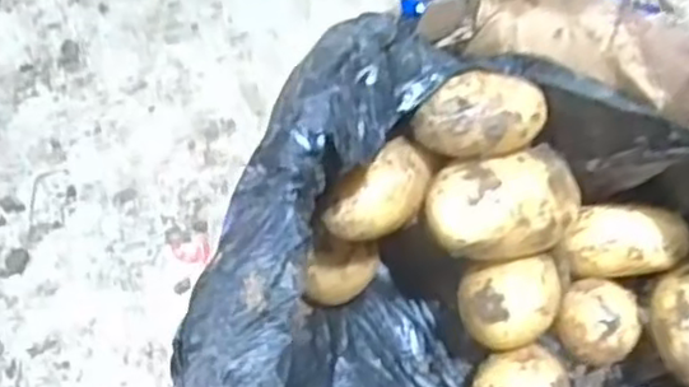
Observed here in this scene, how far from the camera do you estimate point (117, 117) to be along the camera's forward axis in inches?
29.26

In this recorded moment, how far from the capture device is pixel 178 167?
28.28 inches

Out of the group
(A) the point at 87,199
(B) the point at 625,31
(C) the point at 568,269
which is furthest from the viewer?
(A) the point at 87,199

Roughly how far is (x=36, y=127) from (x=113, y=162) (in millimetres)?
85

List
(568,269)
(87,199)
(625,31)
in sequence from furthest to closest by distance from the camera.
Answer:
1. (87,199)
2. (568,269)
3. (625,31)

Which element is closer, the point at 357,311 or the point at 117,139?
the point at 357,311

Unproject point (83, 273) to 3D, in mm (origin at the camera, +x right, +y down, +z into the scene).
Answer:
(-219, 67, 670)

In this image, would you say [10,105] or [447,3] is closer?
[447,3]

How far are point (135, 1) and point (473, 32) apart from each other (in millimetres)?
393

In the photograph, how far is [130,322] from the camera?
2.135 feet

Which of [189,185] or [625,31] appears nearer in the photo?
[625,31]

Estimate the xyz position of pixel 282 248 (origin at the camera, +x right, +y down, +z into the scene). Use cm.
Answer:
(-3.1, 2.7, 40.2)

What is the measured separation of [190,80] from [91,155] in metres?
0.12

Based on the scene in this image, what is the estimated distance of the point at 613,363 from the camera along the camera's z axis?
1.998ft

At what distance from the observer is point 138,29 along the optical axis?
78.7 centimetres

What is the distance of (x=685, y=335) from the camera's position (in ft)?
1.84

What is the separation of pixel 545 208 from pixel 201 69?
1.196 feet

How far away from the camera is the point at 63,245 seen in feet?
2.24

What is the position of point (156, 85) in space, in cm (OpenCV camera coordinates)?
(-17.8, -10.1, 75.9)

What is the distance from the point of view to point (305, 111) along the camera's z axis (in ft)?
1.45

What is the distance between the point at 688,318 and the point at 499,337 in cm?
12.5

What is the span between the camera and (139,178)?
71.3 centimetres

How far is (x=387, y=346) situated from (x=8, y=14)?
19.77 inches
